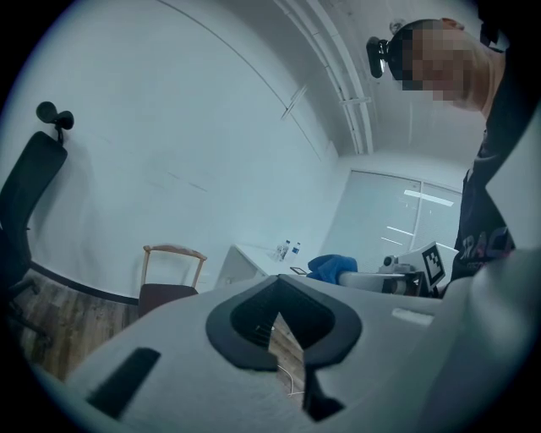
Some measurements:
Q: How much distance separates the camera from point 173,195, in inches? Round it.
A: I'd say 27 inches.
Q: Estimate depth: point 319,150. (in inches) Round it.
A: It's about 62 inches away.
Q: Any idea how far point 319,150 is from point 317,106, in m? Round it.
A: It's about 0.61 metres.
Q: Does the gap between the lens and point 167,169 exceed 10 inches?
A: yes
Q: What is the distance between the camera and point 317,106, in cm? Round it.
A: That's 133 centimetres.
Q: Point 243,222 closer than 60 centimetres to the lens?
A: no
